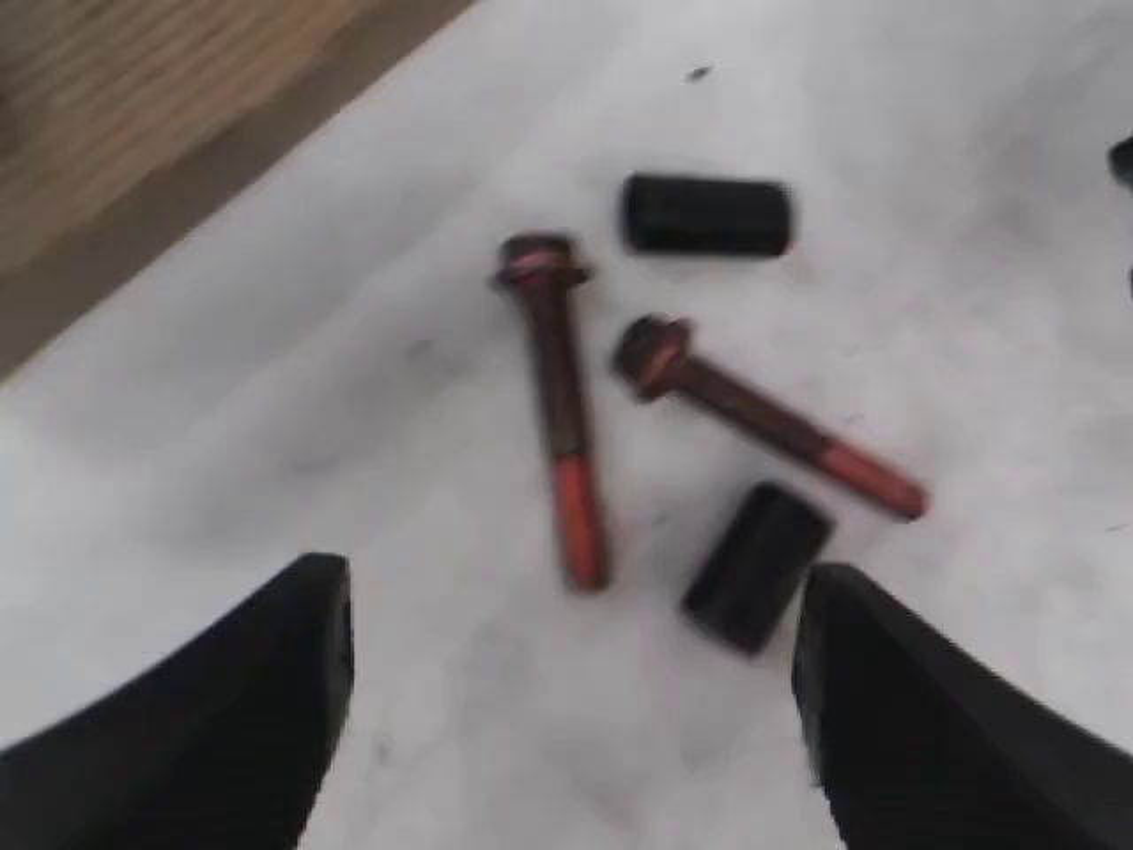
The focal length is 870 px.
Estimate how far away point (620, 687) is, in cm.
17.7
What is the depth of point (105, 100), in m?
0.172
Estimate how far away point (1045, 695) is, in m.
0.198
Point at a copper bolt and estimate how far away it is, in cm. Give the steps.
Position in the image: (540, 270)
Endpoints: (534, 233), (607, 547)
Apparent size = sqrt((607 - 534)^2 + (547 - 233)^2) = 322 px
Actual size ≈ 6.5 cm
Distance = focal length * actual size / apparent size = 870 * 6.5 / 322 = 17.6 cm
